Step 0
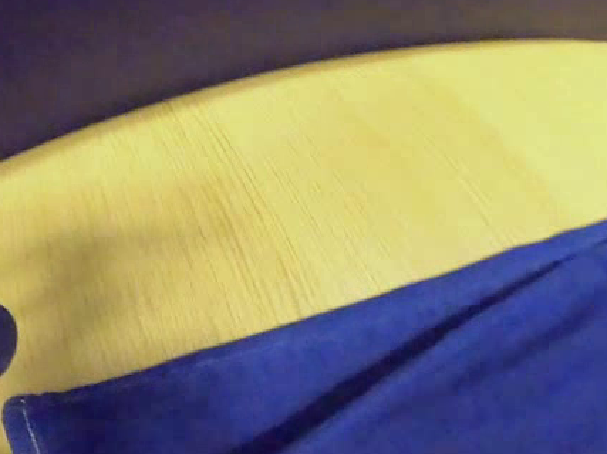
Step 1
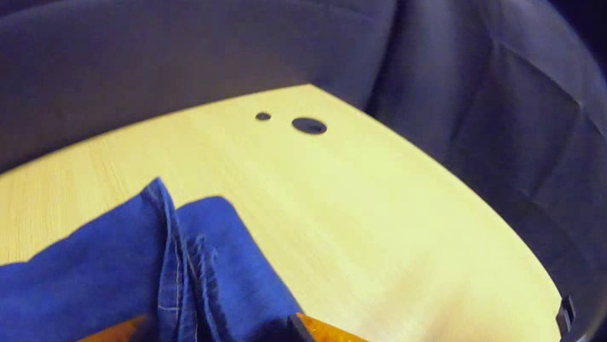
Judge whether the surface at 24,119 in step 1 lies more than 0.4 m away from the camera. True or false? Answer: False.
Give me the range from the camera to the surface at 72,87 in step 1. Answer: 0.186 m.
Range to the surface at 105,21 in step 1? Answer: 0.169 m.
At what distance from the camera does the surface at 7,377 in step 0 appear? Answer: 0.183 m.
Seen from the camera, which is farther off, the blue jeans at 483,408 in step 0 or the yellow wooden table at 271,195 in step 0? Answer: The yellow wooden table.
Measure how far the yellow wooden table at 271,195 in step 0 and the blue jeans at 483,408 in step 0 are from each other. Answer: 0.173 m.
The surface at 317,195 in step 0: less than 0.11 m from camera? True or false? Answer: False.
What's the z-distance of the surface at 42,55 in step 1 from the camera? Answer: 0.140 m.
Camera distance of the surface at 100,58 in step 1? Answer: 0.192 m.
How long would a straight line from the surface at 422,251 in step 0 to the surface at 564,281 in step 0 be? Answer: 0.093 m.
